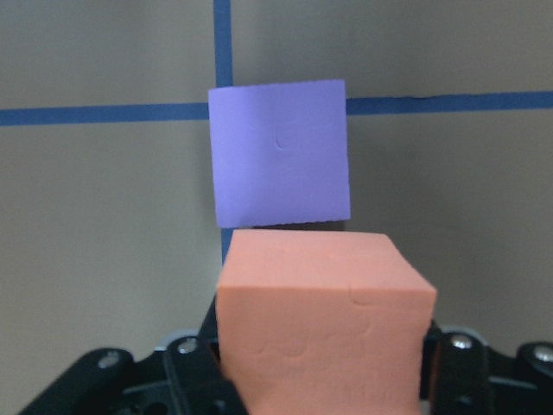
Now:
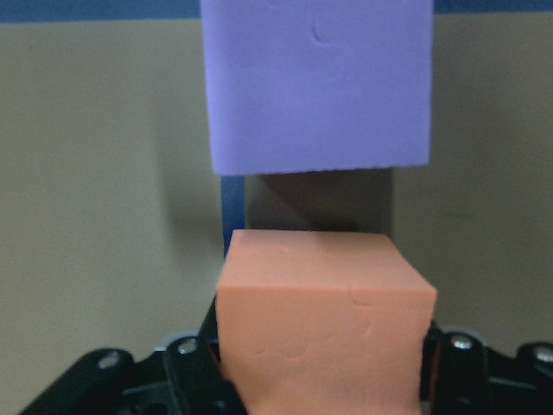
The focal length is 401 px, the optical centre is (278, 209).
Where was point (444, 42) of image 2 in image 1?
[376, 133]
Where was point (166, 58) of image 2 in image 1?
[183, 145]
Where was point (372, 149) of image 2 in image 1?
[315, 210]
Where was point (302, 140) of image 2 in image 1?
[272, 205]
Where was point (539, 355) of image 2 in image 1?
on the gripper
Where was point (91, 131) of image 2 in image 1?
[128, 197]
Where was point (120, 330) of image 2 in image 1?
[144, 345]
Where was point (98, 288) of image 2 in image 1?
[129, 312]
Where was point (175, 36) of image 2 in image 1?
[190, 131]
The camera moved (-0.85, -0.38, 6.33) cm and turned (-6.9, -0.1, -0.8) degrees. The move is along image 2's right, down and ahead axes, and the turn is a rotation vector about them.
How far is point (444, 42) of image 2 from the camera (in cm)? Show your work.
Same point in image 1: (376, 133)
Lens distortion: small
With the camera's turn undone = (376, 133) rotated by (6.9, 0.1, 0.8) degrees = (381, 83)
Shift in x = 381 - 444 = -63 px
Pixels from centre = 381 - 278 = 103 px
Depth = (focal length * move right - pixels from centre * move ahead) / shift = (401 * (-0.85) - 103 * 6.33) / (-63) = (-340.85 - 651.99) / (-63) = -992.84 / (-63) = 15.8 cm
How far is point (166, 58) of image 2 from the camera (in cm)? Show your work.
Same point in image 1: (183, 145)
Lens distortion: small
With the camera's turn undone = (183, 145) rotated by (6.9, 0.1, 0.8) degrees = (182, 93)
Shift in y = 93 - 58 = 35 px
Pixels from centre = 93 - 209 = -116 px
Depth = (focal length * move down - pixels from centre * move ahead) / shift = (401 * (-0.38) - (-116) * 6.33) / 35 = (-152.38 - (-734.28)) / 35 = 581.9 / 35 = 16.6 cm
